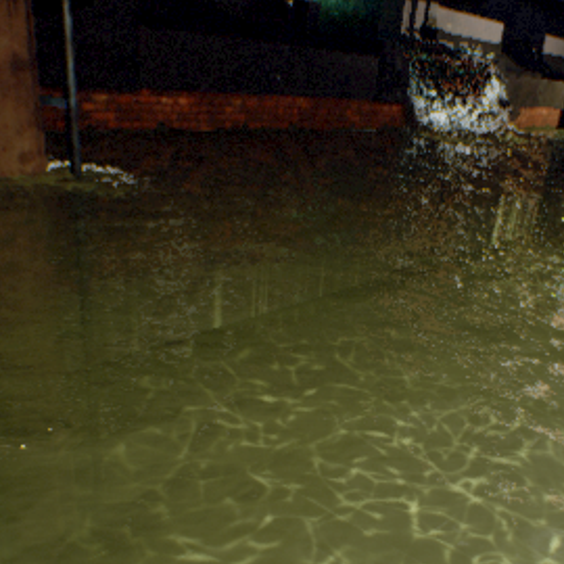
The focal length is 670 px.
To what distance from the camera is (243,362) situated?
11.1 m

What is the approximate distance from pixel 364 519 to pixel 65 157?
569cm

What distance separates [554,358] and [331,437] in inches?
265

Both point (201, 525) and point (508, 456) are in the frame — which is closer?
point (201, 525)

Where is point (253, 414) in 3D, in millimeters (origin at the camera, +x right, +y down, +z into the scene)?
(-398, 2070, 10157)

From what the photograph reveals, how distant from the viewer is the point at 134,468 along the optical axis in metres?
8.64

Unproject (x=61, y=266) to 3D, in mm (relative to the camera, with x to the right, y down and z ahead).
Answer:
(-2688, -94, 9034)

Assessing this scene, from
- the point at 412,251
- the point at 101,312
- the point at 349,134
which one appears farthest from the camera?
the point at 412,251

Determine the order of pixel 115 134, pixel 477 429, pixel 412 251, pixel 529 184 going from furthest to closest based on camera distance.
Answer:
pixel 529 184, pixel 412 251, pixel 477 429, pixel 115 134

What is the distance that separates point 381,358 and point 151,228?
4.97 meters

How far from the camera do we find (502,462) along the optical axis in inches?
392

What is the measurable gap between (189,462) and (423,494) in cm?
330

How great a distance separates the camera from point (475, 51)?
18.8 meters

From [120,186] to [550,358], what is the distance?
968 centimetres

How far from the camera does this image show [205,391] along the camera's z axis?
10.3 m

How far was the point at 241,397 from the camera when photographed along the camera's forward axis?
10.4 meters

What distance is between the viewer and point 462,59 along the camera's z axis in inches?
635

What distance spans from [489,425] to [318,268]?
4.37 meters

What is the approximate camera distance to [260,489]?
8.67 m

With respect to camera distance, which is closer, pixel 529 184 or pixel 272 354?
pixel 272 354

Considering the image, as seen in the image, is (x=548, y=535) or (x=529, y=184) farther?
(x=529, y=184)

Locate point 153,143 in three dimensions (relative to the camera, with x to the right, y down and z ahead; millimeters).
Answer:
(-1600, -1707, 9603)

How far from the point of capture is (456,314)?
1500 cm
